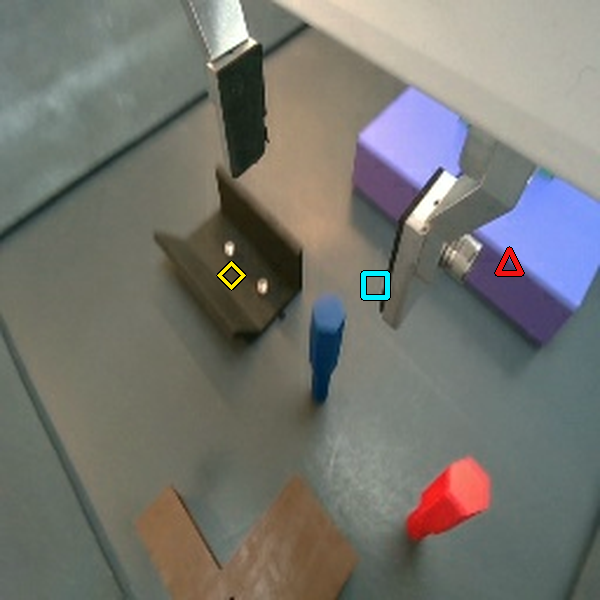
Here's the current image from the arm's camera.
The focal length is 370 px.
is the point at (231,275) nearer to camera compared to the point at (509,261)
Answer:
no
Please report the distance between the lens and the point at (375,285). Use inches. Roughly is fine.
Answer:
15 inches
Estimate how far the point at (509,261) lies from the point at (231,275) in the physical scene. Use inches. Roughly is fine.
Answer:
10 inches
